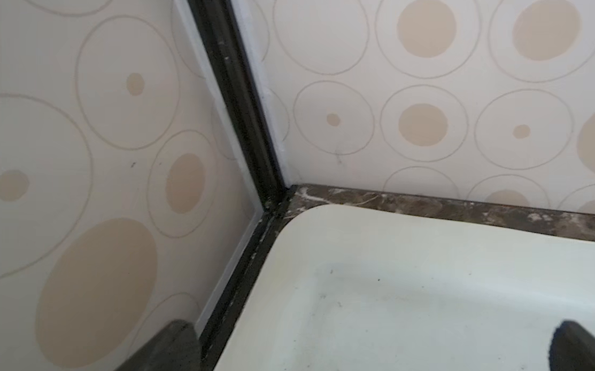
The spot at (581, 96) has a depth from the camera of 12.1 inches.
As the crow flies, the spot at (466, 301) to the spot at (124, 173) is 13.1 inches.
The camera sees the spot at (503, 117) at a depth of 14.0 inches.
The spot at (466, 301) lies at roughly 13.8 inches from the camera.
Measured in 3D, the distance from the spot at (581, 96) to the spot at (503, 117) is 3.1 inches.
